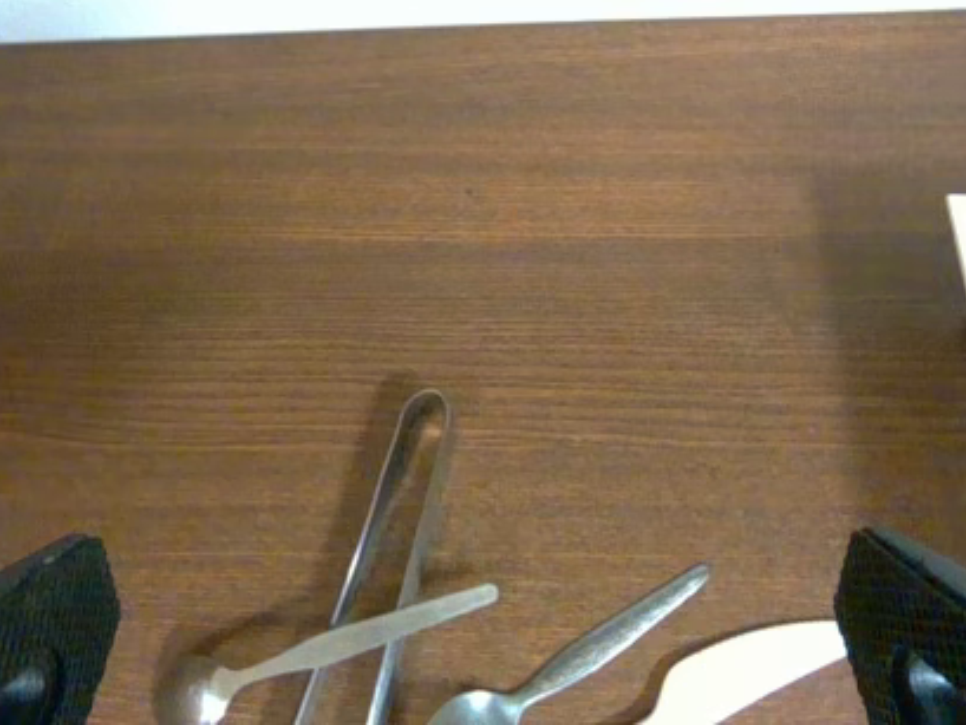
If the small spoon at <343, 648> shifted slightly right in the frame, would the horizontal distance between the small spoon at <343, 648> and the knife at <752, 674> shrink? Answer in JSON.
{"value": "yes"}

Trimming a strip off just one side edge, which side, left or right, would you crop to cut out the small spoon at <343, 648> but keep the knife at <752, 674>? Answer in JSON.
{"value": "left"}

